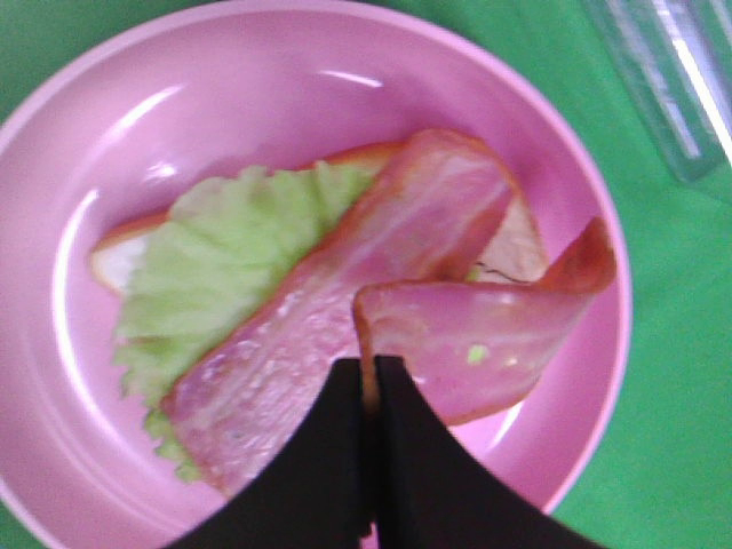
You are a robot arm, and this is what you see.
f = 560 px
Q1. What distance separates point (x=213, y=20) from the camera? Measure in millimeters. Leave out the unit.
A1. 145

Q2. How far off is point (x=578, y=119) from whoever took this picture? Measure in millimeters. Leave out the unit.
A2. 202

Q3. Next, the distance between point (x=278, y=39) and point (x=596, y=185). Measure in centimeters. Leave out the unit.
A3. 10.5

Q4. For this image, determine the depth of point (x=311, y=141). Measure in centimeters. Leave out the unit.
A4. 18.4

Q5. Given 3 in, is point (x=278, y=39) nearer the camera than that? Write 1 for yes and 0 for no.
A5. 0

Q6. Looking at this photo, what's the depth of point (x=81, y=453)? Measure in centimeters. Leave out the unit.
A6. 18.8

